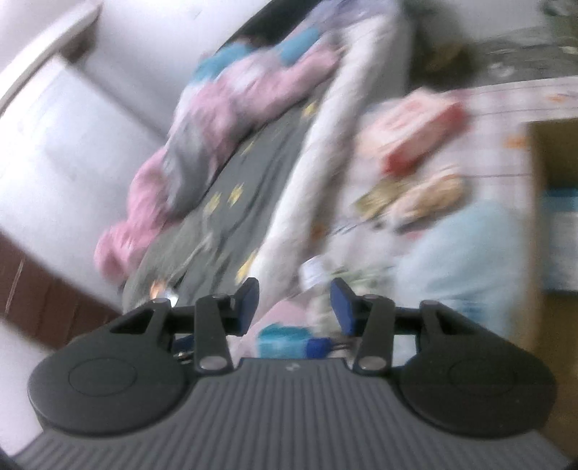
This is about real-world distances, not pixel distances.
Prompt: How much is the distance from pixel [163, 30] to pixel [440, 200]?
Response: Around 120.0 inches.

Prompt: Need depth of pixel [280, 65] from the camera.
Response: 41.2 inches or so.

Prompt: Estimate the depth separation of pixel [344, 112] relative to pixel [440, 200].
Response: by 10.7 inches

Prompt: Which one is closer up, pixel [470, 42] or pixel [476, 191]?
Response: I'd say pixel [476, 191].

Prompt: Distance from camera: which is greater, pixel [163, 30] or pixel [292, 255]?
Response: Pixel [163, 30], by depth.

Prompt: Length of the straight line joining pixel [344, 112] and pixel [470, 42]?
Response: Looks like 58.7 inches.

